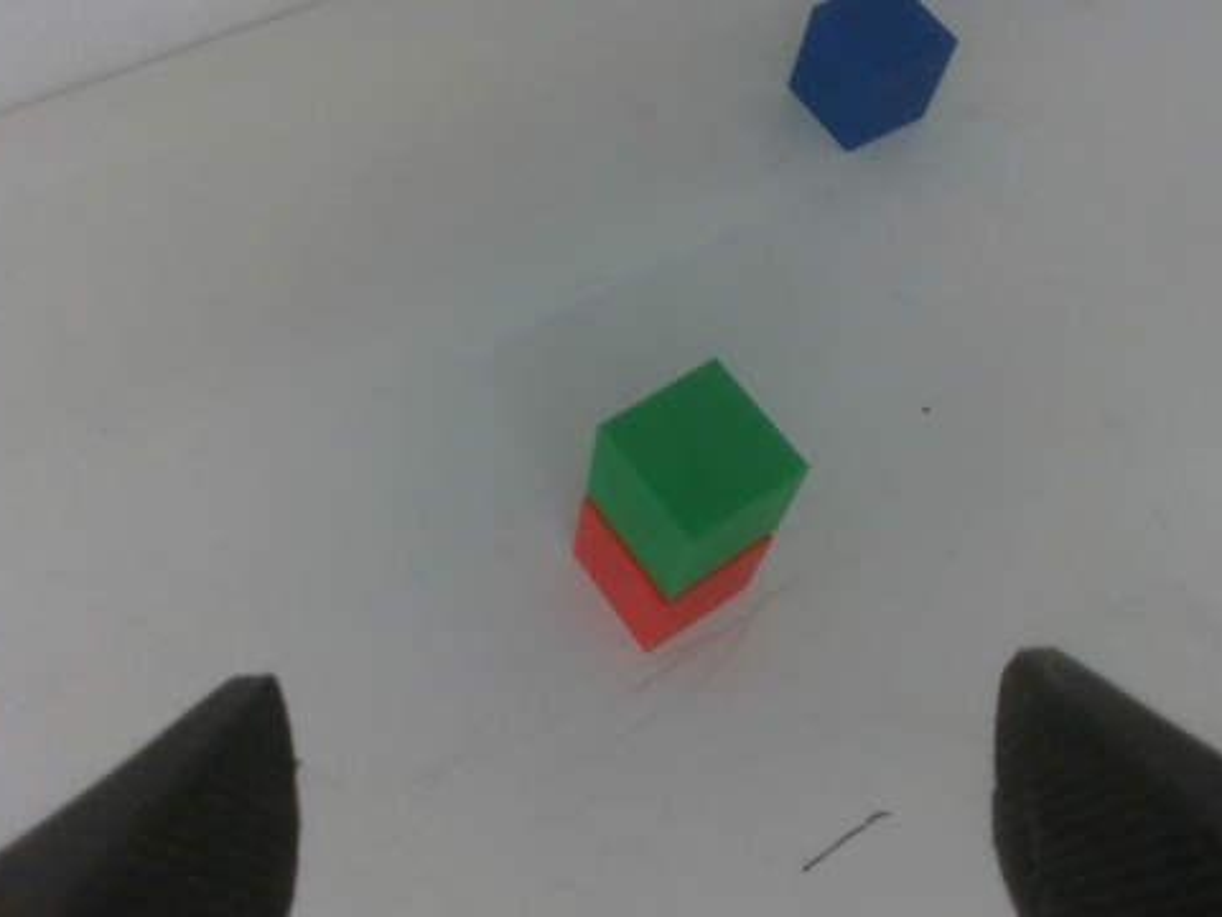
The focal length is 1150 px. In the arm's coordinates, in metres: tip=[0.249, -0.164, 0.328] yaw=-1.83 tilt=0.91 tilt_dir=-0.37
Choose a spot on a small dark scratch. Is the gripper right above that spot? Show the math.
Small dark scratch: at (843, 839)
Spot straight below the gripper: below the picture
Error right in the picture ≈ 0.111 m
Error up in the picture ≈ 0.057 m
Picture right, in the arm's axes = (cos(yaw), sin(yaw)) = (cos(-1.83), sin(-1.83)) = (-0.256, -0.967)
Picture up, in the arm's axes = (-sin(yaw), cos(yaw)) = (0.967, -0.256)
Move = error right * picture right + error up * picture up = 0.111 * (-0.256, -0.967) + 0.057 * (0.967, -0.256) = (0.027, -0.122) m
Target = tip + move = (0.249, -0.164) + (0.027, -0.122) = (0.276, -0.286) m
Distance to move = sqrt(0.027^2 + (-0.122)^2) = 0.125 m
Lined up (within 0.02 m)? 0.125 >= 0.02, so no
